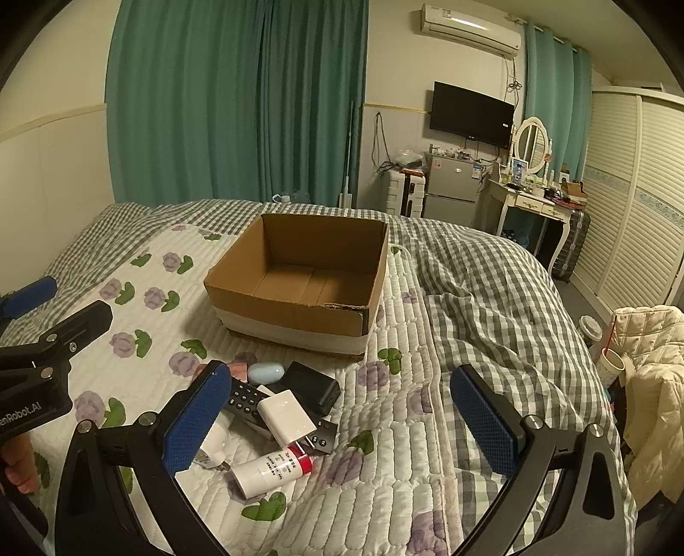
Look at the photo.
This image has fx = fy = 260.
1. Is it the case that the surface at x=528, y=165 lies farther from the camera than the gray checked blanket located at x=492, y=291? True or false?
true
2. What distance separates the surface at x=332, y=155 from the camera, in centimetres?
214.3 centimetres
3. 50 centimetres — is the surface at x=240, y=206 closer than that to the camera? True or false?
false
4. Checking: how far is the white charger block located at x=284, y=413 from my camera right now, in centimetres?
23.6 centimetres
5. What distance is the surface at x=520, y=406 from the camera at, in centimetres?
18.7 centimetres
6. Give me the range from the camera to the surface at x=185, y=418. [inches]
2.5 inches
